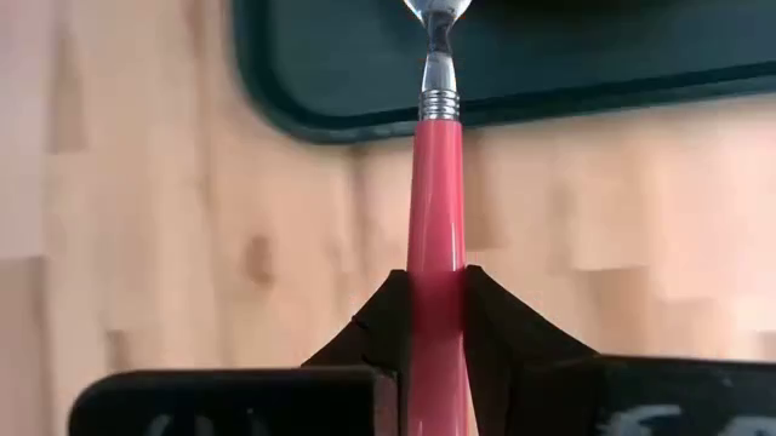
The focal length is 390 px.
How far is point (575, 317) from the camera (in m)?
0.22
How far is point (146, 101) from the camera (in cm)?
26.2
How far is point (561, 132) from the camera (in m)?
0.23
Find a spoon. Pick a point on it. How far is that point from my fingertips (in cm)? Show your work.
Where the fingertips would meet: at (431, 286), depth ≈ 10.9 cm
Spoon: at (438, 409), depth ≈ 9.4 cm
Forward = object depth - fingertip depth = 9.4 - 10.9 = -1.5 cm
Right of the fingertips ≈ 0.0 cm
Down from the fingertips ≈ 2.7 cm
Total distance = sqrt(forward^2 + right^2 + down^2) = sqrt((-1.5)^2 + 0.0^2 + 2.7^2) = 3.1 cm
